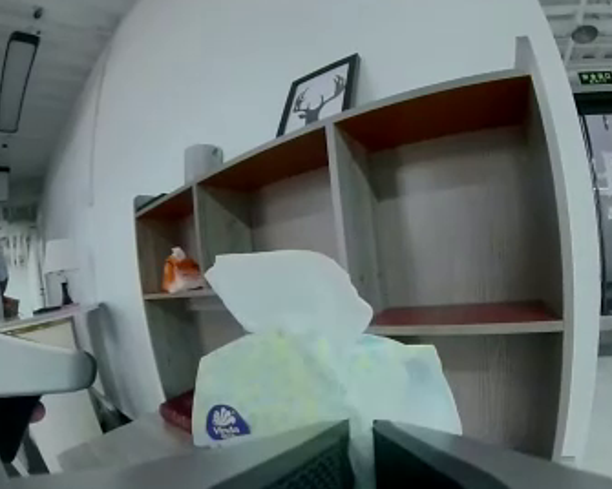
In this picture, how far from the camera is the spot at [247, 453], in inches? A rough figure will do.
3 inches
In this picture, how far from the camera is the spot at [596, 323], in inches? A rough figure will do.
9 inches
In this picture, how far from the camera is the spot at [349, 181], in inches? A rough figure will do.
15 inches
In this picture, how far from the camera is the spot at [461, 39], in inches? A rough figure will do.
14 inches
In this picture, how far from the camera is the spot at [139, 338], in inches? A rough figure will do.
43 inches
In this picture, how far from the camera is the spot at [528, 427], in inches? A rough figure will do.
11 inches
